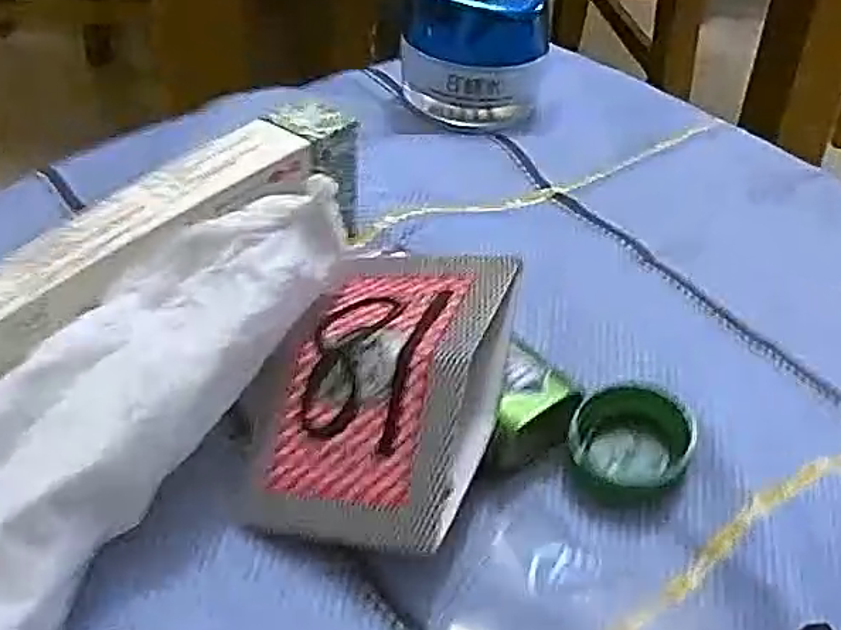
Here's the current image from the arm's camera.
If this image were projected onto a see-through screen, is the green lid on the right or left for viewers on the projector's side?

right

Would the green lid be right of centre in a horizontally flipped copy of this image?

no

